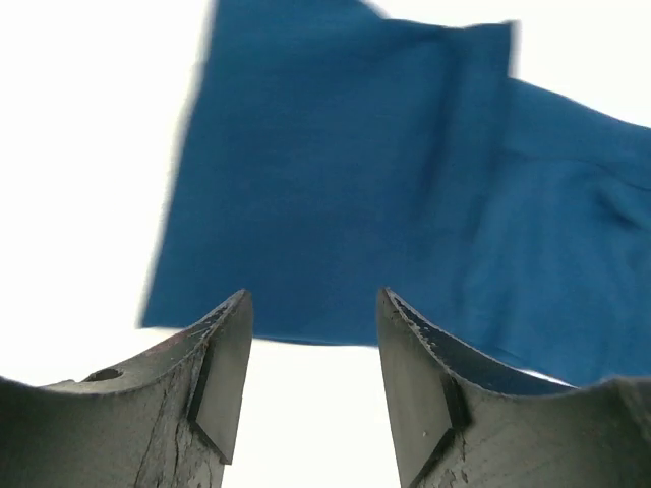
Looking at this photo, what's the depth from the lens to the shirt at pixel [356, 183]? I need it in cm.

That's 24.3 centimeters.

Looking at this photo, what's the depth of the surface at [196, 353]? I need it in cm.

That's 8.8 centimeters.

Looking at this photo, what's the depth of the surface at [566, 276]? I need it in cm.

That's 31.5 centimeters.

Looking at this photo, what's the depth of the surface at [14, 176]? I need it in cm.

That's 18.5 centimeters.

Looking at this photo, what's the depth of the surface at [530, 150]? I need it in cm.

That's 29.6 centimeters.

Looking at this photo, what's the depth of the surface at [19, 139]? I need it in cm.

That's 18.5 centimeters.

